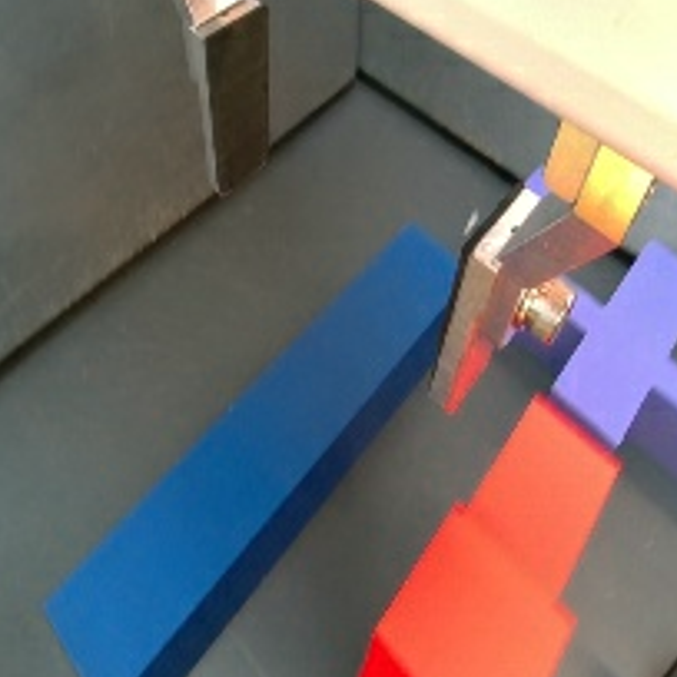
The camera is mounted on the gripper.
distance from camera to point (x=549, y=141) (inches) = 12.7
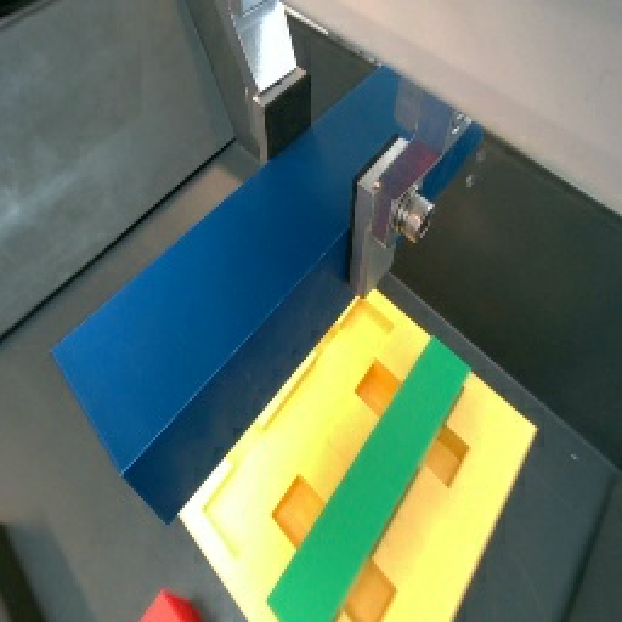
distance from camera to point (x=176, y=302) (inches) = 4.7
